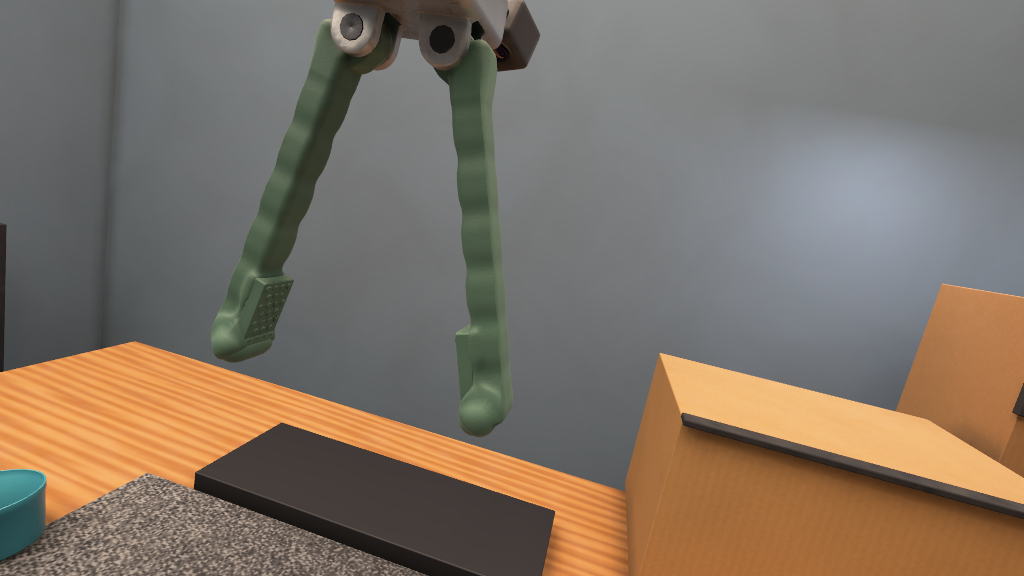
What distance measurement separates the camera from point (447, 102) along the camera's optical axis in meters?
1.15

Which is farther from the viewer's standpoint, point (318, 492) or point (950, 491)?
point (318, 492)

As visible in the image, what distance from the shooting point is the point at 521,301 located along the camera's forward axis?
1.17 meters

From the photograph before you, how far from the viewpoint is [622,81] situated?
1.06m

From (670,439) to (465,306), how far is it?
0.71 metres

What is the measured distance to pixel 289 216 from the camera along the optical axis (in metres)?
0.19

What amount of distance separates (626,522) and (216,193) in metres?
1.34

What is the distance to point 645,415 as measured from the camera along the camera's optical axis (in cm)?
82.5

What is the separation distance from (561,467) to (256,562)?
0.80 m

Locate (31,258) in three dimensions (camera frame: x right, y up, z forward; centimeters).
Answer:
(-128.8, 7.9, 125.3)

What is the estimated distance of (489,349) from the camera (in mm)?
174

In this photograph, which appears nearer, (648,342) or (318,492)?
(318,492)

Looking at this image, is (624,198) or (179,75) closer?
(624,198)

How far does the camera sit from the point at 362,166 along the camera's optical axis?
121.8 cm

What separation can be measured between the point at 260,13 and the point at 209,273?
0.73 metres

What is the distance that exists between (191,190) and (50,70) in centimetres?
41.0

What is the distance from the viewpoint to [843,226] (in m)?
1.00

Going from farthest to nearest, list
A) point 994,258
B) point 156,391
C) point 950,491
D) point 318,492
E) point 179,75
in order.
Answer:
1. point 179,75
2. point 994,258
3. point 156,391
4. point 318,492
5. point 950,491

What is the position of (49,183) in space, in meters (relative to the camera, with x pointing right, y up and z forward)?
(-1.240, 0.280, 1.253)

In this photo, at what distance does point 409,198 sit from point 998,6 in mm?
1273

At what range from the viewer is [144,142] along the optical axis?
1355 millimetres

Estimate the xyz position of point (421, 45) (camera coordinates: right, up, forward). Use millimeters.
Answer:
(-32, 85, 164)

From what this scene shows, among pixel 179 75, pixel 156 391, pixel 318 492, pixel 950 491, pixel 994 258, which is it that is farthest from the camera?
pixel 179 75
